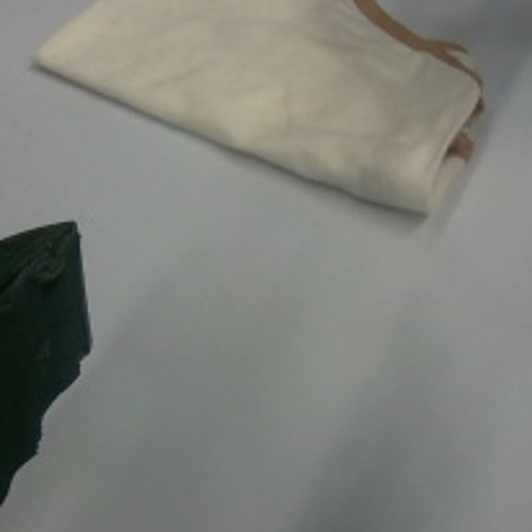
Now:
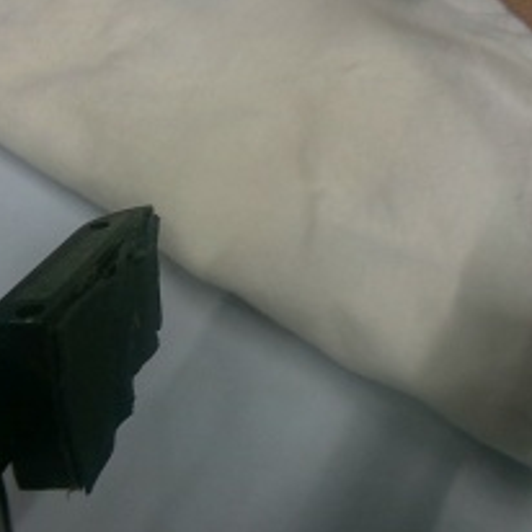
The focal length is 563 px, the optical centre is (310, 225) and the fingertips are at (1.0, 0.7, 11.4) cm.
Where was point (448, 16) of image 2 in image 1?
[353, 38]
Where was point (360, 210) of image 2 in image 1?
[312, 118]
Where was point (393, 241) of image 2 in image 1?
[327, 127]
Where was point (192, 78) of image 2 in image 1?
[231, 75]
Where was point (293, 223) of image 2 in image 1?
[281, 125]
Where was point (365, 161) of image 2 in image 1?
[314, 100]
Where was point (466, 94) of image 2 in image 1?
[361, 69]
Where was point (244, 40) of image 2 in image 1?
[254, 58]
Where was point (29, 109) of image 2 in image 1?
[158, 94]
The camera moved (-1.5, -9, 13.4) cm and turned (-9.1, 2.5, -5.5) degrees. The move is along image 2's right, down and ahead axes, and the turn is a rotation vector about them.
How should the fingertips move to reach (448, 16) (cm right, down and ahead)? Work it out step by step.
Same point in image 1: (353, 38)
Lens distortion: small
With the camera's turn undone = (353, 38) rotated by (9.1, -2.5, 5.5) degrees = (354, -63)
Shift in x = 354 - 448 = -94 px
Pixels from centre = 354 - 310 = 44 px
Depth = (focal length * move right - pixels from centre * move ahead) / shift = (563 * (-1.5) - 44 * 13.4) / (-94) = (-844.5 - 589.6) / (-94) = -1434.1 / (-94) = 15.3 cm
Right of the camera = (x - centre x) * depth / focal length = (448 - 310) * 15.3 / 563 = 3.8 cm
Down from the camera = (y - centre y) * depth / focal length = (16 - 225) * 15.3 / 563 = -5.7 cm
Offset = (right, down, depth) - fingertips = (3.8, -5.7, 15.3) - (1.0, 0.7, 11.4) = (2.8, -6.4, 3.9) cm
Would the fingertips close on that exact spot? no
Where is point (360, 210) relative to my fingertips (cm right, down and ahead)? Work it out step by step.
Same point in image 1: (312, 118)
Lens distortion: small
With the camera's turn undone = (312, 118) rotated by (9.1, -2.5, 5.5) degrees = (302, 21)
Shift in y = 21 - 210 = -189 px
Pixels from centre = 21 - 225 = -204 px
Depth = (focal length * move down - pixels from centre * move ahead) / shift = (563 * (-9) - (-204) * 13.4) / (-189) = (-5067 - (-2733.6)) / (-189) = -2333.4 / (-189) = 12.3 cm
Right of the camera = (x - centre x) * depth / focal length = (360 - 310) * 12.3 / 563 = 1.1 cm
Down from the camera = (y - centre y) * depth / focal length = (210 - 225) * 12.3 / 563 = -0.3 cm
Offset = (right, down, depth) - fingertips = (1.1, -0.3, 12.3) - (1.0, 0.7, 11.4) = (0.1, -1.0, 0.9) cm
Would the fingertips close on that exact spot? maybe
